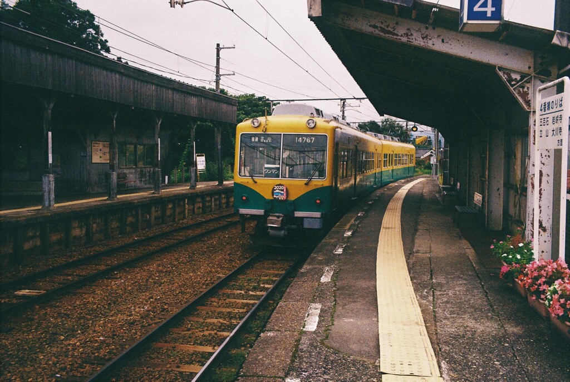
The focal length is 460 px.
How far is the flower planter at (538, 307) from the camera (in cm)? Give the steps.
Edge pixels: (527, 295), (549, 315)
True span ≈ 30.5 cm
Span in the image = √((549 − 527)² + (315 − 295)²) = 30 px
Depth = focal length × true span ÷ span in the image = 460 × 30.5 ÷ 30 = 467.7 cm
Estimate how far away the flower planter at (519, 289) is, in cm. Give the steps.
Edge pixels: (514, 281), (527, 296)
True span ≈ 22.8 cm
Span in the image = √((527 − 514)² + (296 − 281)²) = 20 px
Depth = focal length × true span ÷ span in the image = 460 × 22.8 ÷ 20 = 524.4 cm
